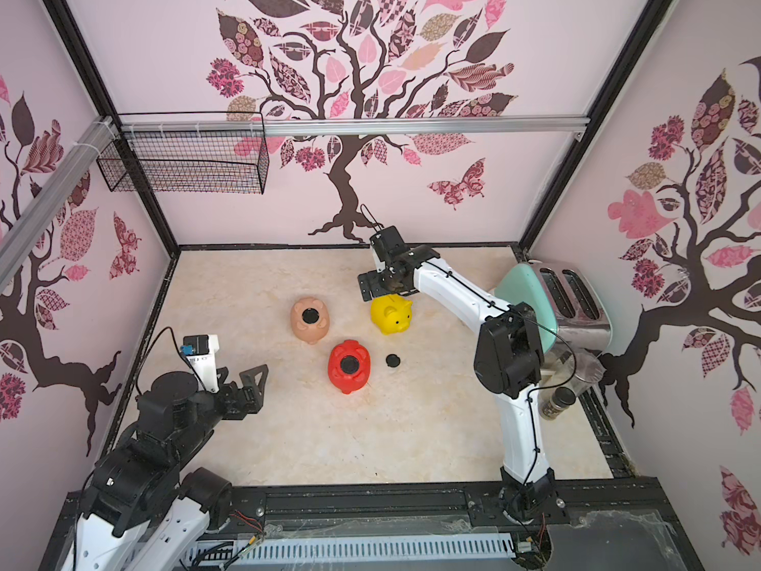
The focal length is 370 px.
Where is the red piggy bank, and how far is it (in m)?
(349, 364), 0.866 m
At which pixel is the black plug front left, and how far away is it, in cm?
(310, 315), 95.1 cm
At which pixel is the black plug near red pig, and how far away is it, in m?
(349, 364), 0.866 m
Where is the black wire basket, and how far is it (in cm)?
(226, 164), 82.5 cm
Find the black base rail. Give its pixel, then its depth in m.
(635, 511), 0.746 m
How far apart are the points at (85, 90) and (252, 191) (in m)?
0.428
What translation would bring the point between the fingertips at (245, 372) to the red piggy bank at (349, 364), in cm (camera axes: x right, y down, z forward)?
19.6, 2.6, 18.3
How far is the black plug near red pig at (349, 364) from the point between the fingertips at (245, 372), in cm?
27.0
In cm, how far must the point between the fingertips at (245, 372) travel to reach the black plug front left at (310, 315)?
29.7
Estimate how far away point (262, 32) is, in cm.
79.5
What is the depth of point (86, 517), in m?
0.428
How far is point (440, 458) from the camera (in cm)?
82.3
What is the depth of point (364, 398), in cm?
90.4
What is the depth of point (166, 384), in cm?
48.1
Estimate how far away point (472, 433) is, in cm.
85.5
